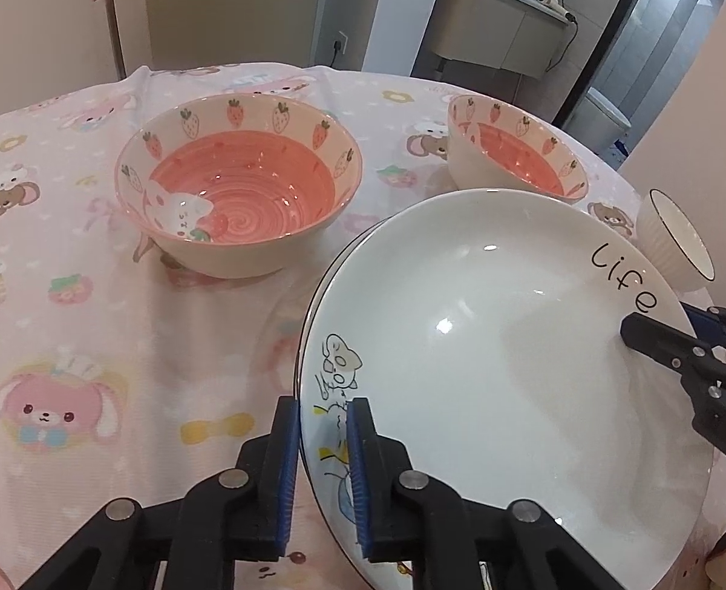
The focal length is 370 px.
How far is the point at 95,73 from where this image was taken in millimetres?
998

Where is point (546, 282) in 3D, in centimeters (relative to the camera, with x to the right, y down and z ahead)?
(9.8, -0.7, 18.3)

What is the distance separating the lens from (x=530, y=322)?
0.580 ft

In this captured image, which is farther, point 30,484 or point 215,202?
point 215,202

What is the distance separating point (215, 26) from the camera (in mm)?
808

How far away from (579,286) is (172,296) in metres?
0.22

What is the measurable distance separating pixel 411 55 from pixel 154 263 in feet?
4.82

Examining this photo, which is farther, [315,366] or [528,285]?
[528,285]

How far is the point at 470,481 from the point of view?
13.9 centimetres

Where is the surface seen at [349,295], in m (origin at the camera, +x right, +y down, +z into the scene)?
(-0.005, 0.000, 0.144)

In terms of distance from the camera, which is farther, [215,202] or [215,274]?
[215,202]

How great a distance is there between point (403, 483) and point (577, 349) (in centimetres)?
14.4

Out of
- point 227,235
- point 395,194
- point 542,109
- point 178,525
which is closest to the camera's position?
point 178,525

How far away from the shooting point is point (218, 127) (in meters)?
0.20

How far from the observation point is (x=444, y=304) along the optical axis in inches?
6.68

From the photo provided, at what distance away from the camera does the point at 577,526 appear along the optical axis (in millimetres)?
131

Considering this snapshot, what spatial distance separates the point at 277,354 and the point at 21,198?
235mm

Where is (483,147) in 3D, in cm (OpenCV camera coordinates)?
(10.7, -12.8, 29.5)

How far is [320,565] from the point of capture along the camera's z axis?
127mm

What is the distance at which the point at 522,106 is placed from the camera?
192.1 centimetres

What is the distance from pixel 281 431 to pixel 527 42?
1946 mm

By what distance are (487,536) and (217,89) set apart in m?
0.37

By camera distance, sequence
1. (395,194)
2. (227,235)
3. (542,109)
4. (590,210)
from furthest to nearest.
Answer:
(542,109)
(590,210)
(395,194)
(227,235)
